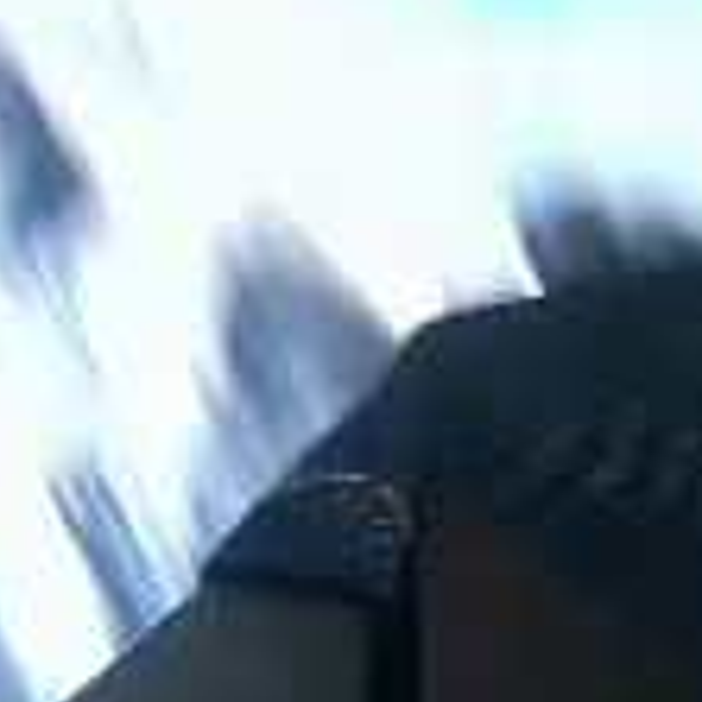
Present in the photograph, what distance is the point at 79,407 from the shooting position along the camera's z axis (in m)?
0.625

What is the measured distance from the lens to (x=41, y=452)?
0.605 m

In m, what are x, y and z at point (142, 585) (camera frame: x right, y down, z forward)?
(-0.078, 0.088, 0.578)

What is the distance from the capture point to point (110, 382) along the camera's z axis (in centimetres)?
64.0

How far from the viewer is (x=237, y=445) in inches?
25.03

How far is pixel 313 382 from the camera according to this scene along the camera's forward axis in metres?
0.672

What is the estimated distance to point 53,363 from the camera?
0.637 metres

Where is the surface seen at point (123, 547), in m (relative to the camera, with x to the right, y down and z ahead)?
(-0.087, 0.075, 0.586)

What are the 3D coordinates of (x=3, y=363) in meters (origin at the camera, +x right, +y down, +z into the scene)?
(-0.144, 0.005, 0.629)

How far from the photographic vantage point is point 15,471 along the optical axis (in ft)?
1.951

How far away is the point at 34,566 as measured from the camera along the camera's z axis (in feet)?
1.861

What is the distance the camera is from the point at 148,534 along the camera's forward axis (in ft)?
1.947
